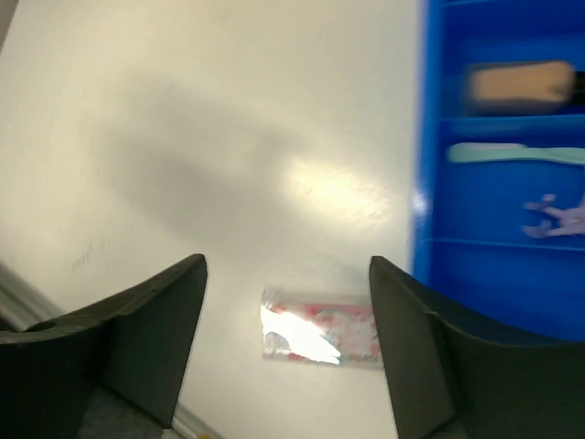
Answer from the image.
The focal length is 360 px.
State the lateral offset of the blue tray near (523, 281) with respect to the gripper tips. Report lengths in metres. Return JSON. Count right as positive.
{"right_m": 0.177}
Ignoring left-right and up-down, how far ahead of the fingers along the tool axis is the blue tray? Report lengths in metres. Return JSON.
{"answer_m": 0.058}
